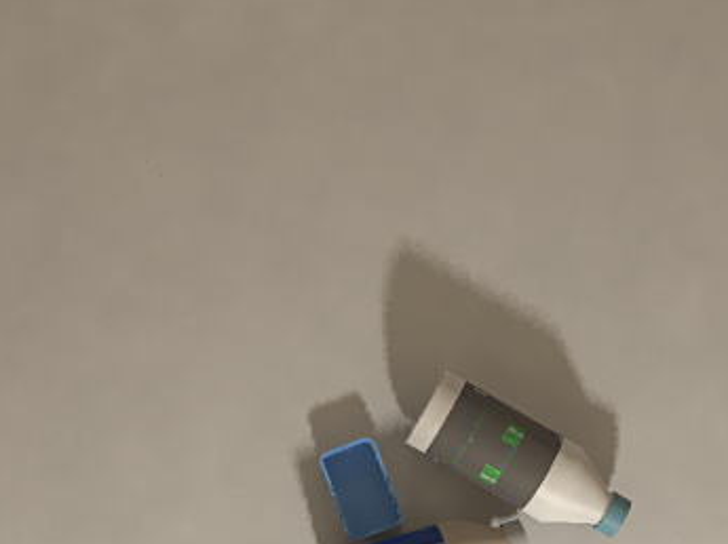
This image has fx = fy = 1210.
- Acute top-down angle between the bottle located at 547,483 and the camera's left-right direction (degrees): 30
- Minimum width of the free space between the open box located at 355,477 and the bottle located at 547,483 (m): 0.02
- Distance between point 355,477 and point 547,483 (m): 0.14
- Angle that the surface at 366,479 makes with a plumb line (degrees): 90
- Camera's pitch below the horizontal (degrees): 77
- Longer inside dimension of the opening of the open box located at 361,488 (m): 0.06
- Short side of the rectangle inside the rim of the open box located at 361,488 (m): 0.04
